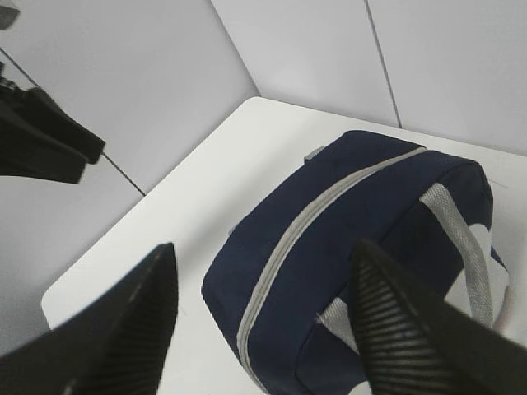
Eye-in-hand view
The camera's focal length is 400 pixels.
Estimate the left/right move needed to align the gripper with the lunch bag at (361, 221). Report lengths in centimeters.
right by 7.5

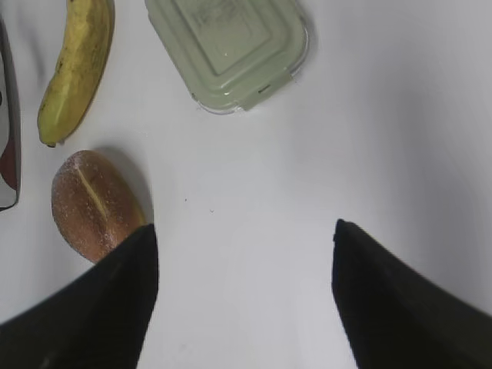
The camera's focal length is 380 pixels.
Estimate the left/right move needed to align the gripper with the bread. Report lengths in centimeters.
left by 12.8

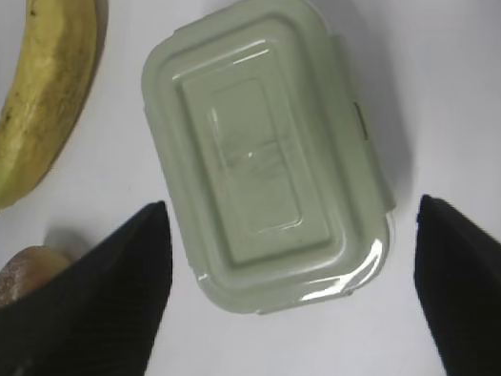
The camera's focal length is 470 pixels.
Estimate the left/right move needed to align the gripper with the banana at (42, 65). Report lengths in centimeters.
left by 14.4

